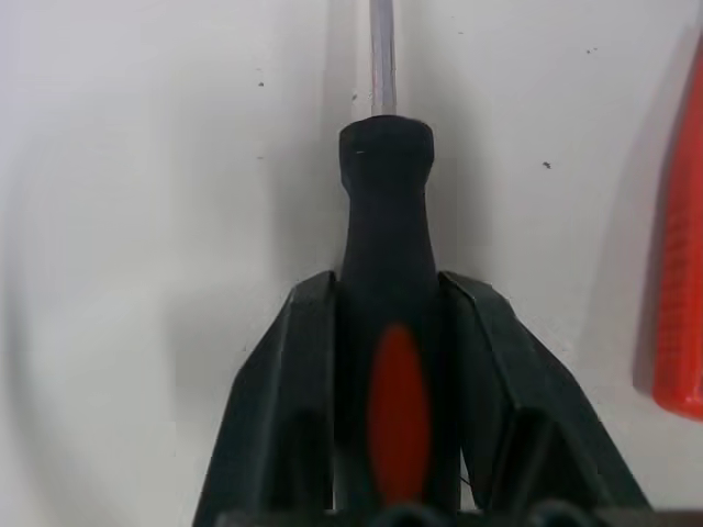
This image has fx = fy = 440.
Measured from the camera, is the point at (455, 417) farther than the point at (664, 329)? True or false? False
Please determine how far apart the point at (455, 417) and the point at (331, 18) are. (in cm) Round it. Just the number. 10
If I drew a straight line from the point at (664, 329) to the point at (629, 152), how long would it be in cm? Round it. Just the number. 4
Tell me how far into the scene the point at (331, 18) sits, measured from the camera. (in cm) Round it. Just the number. 11
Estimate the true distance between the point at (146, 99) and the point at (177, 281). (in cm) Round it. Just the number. 5
